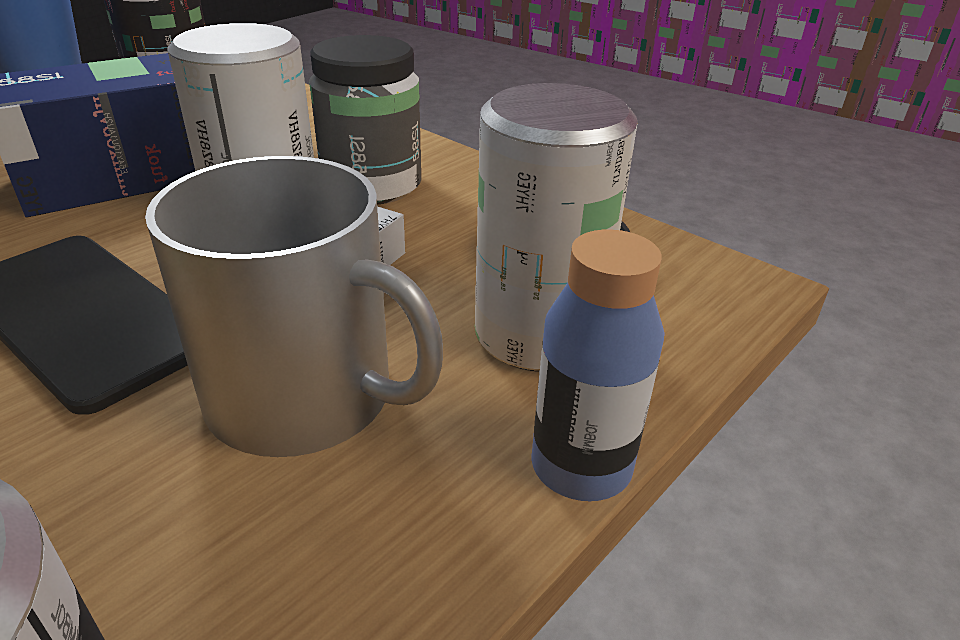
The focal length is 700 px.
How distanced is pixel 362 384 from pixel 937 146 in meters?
2.975

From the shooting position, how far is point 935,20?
250.5cm

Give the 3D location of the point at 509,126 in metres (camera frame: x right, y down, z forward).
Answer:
(0.012, -0.076, 0.276)

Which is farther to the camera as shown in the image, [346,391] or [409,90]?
[409,90]

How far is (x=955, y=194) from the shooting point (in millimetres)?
2270

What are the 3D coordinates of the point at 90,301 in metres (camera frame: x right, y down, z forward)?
(-0.204, -0.010, 0.365)

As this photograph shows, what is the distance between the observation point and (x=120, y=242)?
430mm

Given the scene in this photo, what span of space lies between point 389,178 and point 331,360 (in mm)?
221

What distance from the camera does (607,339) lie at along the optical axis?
234 millimetres

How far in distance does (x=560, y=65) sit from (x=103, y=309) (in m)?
3.226

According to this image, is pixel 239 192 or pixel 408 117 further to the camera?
pixel 408 117

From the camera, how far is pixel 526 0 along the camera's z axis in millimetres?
3386

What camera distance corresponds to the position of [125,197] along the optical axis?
1.569ft

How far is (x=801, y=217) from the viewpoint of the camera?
211.3cm

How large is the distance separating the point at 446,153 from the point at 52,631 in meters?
0.474

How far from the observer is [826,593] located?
3.585 ft

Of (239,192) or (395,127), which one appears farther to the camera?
(395,127)

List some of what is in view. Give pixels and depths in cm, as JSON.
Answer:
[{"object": "jar", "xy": [368, 110], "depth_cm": 43.4}, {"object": "phone", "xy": [86, 323], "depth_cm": 35.0}]
